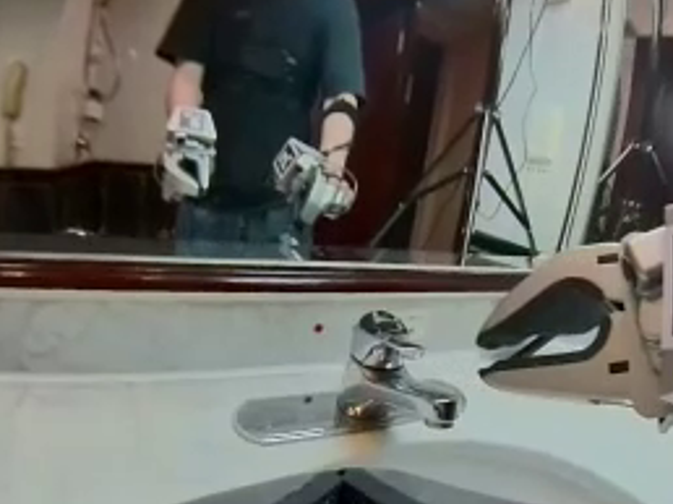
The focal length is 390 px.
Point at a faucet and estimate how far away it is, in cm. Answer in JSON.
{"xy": [382, 390], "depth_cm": 34.3}
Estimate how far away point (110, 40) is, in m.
1.635
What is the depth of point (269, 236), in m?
1.103
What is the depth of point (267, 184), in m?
1.040
